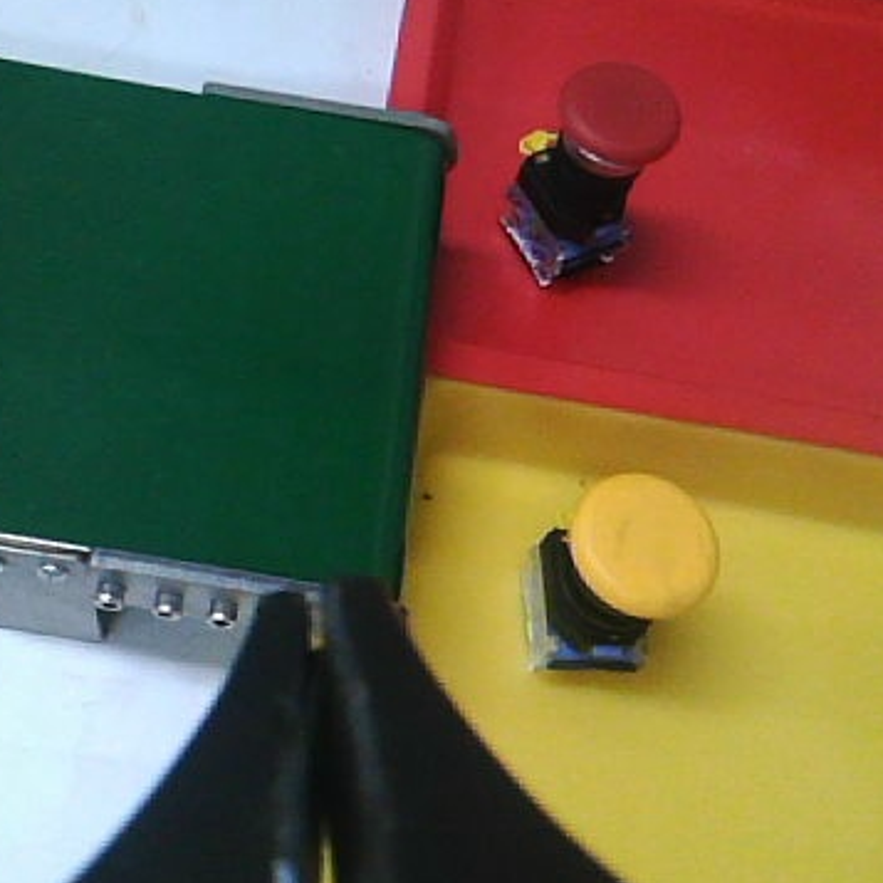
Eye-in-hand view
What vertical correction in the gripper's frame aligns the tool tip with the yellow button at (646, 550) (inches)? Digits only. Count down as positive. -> +3.3
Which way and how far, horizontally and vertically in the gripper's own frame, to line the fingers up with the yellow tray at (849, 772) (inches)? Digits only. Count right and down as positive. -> +6.0, +6.6
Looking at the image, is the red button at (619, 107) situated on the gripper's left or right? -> right
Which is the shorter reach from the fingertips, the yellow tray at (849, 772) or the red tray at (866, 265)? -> yellow tray
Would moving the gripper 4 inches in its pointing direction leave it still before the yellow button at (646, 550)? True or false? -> True
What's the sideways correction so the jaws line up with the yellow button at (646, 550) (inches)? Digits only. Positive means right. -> +3.2
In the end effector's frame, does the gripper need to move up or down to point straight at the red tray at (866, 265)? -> down
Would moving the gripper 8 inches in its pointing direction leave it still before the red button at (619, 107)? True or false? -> True
